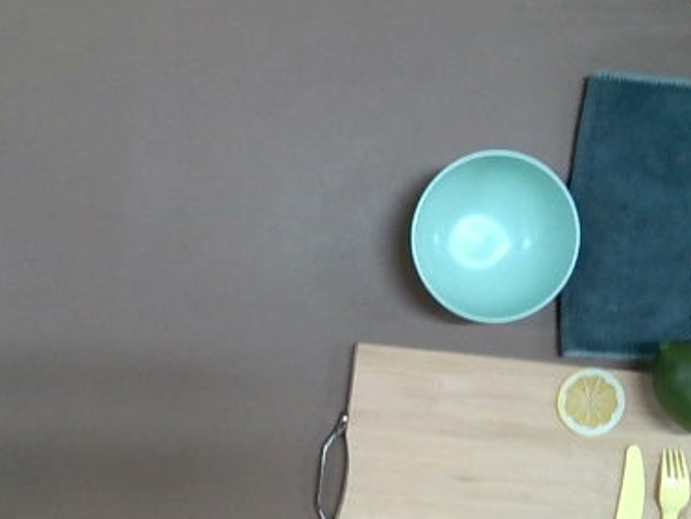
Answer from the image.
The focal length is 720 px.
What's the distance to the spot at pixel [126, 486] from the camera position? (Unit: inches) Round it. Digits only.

23

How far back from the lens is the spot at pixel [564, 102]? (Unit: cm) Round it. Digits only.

63

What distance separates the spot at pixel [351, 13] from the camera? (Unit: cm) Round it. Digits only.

61

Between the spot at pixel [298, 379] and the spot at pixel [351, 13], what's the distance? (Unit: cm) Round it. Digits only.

31

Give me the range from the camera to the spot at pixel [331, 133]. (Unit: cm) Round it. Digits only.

61

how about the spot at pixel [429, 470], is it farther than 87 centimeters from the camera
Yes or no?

no

